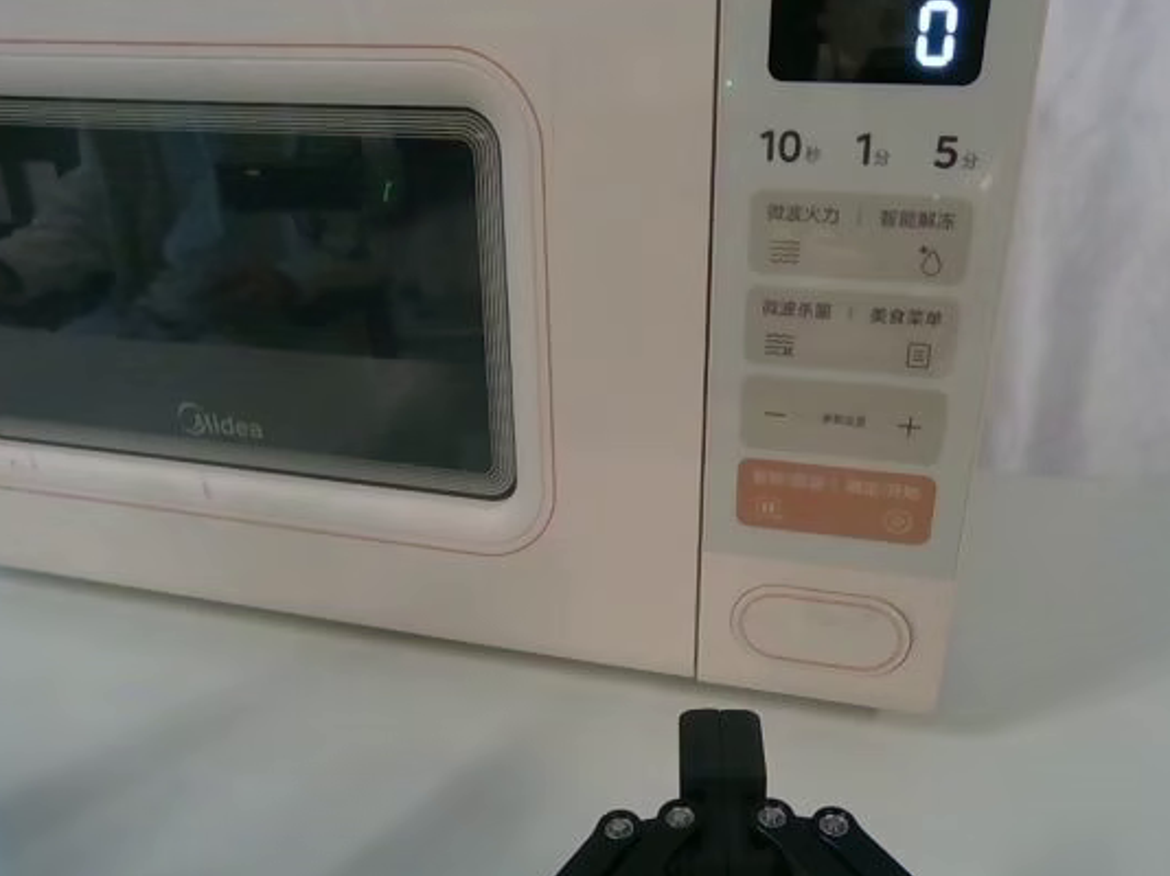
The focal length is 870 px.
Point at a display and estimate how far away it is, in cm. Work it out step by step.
Location: (899, 33)
Edge pixels: (772, 31), (984, 31)
Size in the image = 984 - 772 = 212 px
True size ~ 5.1 cm
Depth = focal length * true size / size in the image = 870 * 5.1 / 212 = 20.9 cm
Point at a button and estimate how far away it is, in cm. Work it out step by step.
Location: (884, 423)
Edge pixels: (743, 411), (944, 429)
Size in the image = sqrt((944 - 743)**2 + (429 - 411)**2) = 202 px
True size ~ 5.7 cm
Depth = focal length * true size / size in the image = 870 * 5.7 / 202 = 24.5 cm
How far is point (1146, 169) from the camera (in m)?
0.497
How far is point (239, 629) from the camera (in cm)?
34.0
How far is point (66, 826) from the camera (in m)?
0.250
